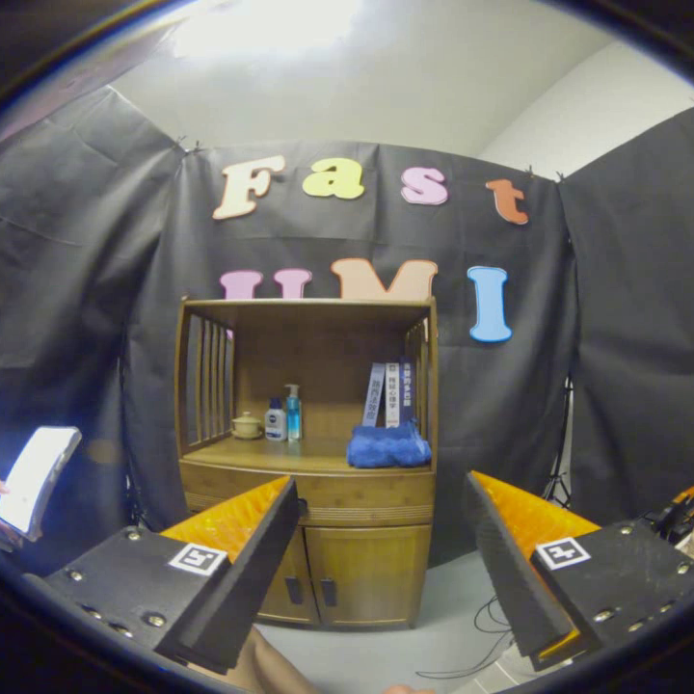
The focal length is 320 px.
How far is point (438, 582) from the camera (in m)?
0.877
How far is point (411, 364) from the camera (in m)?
0.842
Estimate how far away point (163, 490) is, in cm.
82.6
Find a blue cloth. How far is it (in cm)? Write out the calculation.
Pixel: (386, 446)
Endpoints: (347, 450), (426, 442)
Size in pixels = √((426 - 347)² + (450 - 442)²) = 79 px
True size ≈ 16.9 cm
Depth = focal length · true size / size in pixels = 320 · 16.9 / 79 = 68.5 cm
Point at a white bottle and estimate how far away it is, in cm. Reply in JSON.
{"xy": [274, 417], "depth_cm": 88.5}
